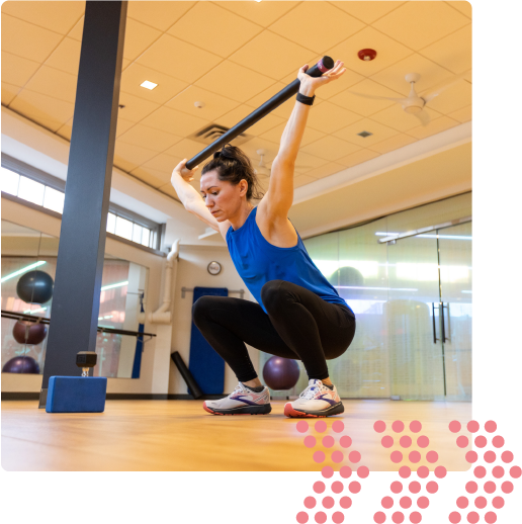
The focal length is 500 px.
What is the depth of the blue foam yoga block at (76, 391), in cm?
189.6
